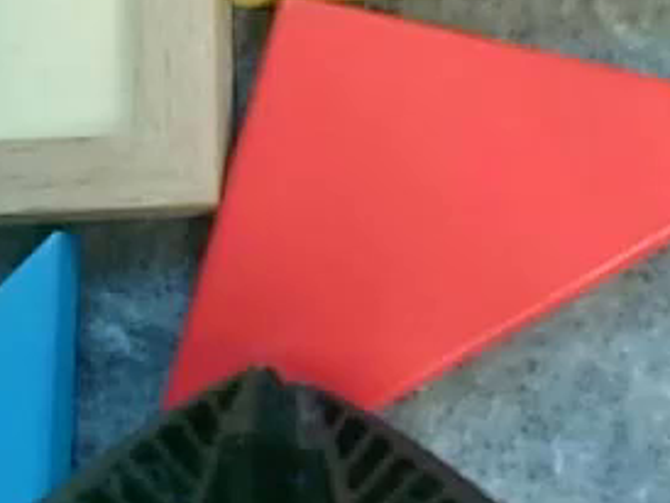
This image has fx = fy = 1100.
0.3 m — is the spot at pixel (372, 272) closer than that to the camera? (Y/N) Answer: Y.
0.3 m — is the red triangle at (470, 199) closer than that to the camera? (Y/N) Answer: Y.
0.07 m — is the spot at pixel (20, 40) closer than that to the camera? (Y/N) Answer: N.
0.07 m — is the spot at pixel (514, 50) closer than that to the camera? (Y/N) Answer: N.
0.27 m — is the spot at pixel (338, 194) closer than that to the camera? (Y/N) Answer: Y.
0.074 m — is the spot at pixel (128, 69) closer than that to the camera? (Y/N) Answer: N.
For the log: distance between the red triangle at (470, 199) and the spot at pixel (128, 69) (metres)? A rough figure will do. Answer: The distance is about 0.05 m.
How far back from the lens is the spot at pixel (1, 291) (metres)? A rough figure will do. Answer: 0.13 m.
